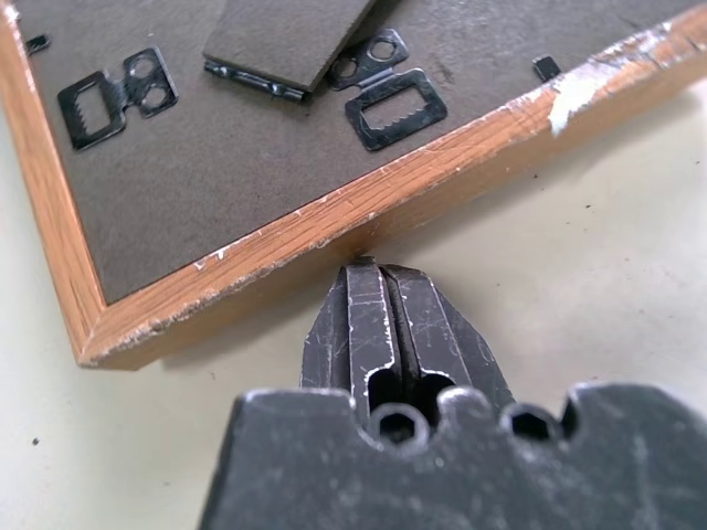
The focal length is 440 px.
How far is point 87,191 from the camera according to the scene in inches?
4.20

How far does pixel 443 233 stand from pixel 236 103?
0.063 m

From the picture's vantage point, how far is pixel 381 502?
4.1 centimetres

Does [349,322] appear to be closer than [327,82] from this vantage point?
Yes

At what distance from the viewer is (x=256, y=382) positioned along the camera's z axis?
113 mm

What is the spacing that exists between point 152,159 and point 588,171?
114 millimetres

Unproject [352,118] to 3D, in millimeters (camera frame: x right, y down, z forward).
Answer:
(1, -34, 101)

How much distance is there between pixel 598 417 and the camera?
0.158 feet

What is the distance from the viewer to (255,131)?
0.104 m

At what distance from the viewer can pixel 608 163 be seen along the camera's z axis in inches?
4.60

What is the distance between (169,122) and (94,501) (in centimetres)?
9.9

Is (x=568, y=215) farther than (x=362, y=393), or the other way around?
(x=568, y=215)

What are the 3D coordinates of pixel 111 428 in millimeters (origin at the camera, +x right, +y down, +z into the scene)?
(-64, 45, 117)

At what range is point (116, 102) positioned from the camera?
11.3cm

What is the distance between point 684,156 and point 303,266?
105 mm

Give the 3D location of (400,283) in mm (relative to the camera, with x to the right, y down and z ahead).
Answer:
(10, 4, 84)

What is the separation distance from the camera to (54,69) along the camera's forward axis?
0.120 m

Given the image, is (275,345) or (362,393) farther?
(275,345)

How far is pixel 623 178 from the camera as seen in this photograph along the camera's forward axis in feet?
0.378

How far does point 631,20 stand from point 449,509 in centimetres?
10.9
